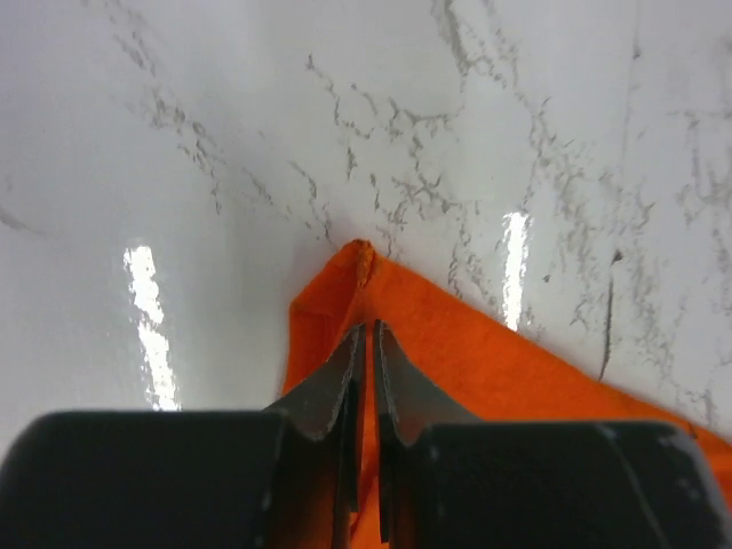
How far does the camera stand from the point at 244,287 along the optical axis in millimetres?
152

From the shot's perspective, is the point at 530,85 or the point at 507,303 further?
the point at 507,303

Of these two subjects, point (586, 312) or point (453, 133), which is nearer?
point (453, 133)

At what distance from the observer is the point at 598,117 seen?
17.3 cm

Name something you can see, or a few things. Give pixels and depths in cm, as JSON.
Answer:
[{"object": "orange cloth", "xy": [515, 366], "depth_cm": 18.6}]

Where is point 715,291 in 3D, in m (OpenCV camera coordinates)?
(0.167, 0.007, 0.216)

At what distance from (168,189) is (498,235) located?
0.118m

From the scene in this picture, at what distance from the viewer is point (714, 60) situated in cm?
18.1

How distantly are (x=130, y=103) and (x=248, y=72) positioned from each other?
0.035 meters

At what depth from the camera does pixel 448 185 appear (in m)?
0.163

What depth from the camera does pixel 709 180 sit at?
0.197m

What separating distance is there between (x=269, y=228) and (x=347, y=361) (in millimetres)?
62

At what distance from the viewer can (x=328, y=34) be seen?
13.9 centimetres

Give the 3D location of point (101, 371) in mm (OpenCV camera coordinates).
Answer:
(-89, 31, 146)

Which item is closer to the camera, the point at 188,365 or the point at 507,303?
the point at 188,365

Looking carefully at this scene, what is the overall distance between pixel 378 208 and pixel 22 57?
0.109 m

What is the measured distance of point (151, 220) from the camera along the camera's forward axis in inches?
5.46

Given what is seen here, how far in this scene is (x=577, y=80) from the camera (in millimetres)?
167
